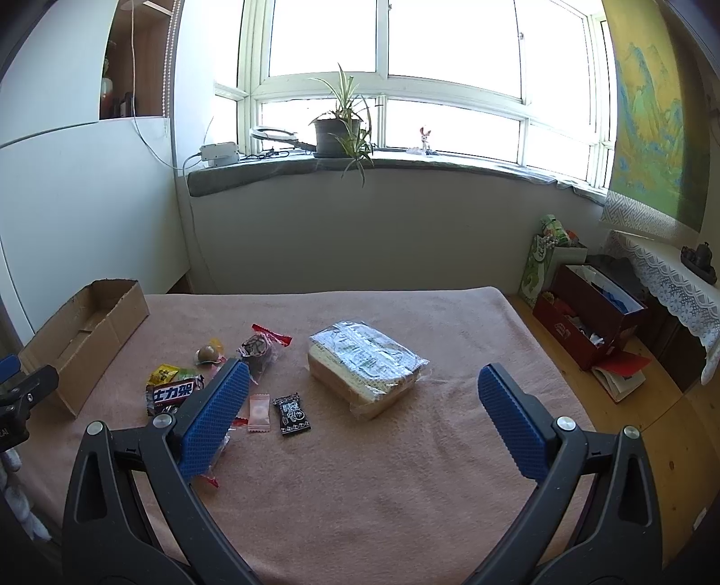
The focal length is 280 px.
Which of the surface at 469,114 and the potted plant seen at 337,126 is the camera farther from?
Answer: The surface at 469,114.
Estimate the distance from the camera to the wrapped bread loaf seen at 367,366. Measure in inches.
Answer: Roughly 10.3 inches.
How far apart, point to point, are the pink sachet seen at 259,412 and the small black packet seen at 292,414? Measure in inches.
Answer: Roughly 1.5 inches.
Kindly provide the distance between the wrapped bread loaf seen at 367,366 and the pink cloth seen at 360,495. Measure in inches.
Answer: Roughly 4.9 inches.
